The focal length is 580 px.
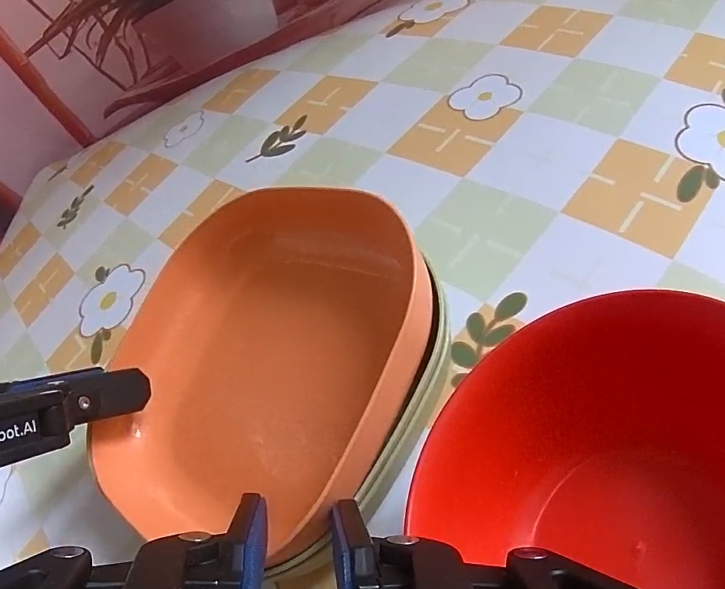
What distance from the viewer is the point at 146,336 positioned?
25.7 centimetres

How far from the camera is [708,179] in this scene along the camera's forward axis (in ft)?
0.741

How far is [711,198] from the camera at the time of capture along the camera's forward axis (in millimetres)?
220

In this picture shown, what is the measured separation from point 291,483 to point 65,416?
81mm

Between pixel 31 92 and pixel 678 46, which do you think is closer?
pixel 678 46

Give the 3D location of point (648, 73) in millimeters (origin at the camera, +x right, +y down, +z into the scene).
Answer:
(156, -123, 277)

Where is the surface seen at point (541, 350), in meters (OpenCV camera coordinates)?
(0.049, 0.014, 0.157)

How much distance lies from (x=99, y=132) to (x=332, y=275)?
1.654ft

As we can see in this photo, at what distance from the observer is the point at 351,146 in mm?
339

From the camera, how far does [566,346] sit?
0.156 metres

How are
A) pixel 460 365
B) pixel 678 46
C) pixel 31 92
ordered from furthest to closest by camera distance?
pixel 31 92, pixel 678 46, pixel 460 365

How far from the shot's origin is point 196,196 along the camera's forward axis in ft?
1.252

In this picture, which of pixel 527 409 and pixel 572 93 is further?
pixel 572 93

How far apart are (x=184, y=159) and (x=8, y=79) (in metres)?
0.276

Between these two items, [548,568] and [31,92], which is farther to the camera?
[31,92]

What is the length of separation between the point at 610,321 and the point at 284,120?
0.295 m

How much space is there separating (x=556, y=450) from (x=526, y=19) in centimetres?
29.9

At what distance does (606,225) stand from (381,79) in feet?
0.646

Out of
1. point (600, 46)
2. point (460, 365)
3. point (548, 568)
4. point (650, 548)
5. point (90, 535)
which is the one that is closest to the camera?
point (548, 568)

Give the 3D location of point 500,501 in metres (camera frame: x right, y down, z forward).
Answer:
(0.041, 0.058, 0.159)

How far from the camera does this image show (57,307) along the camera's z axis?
0.382 m

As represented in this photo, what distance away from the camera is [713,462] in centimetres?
14.5

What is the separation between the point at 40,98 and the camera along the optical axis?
538 millimetres
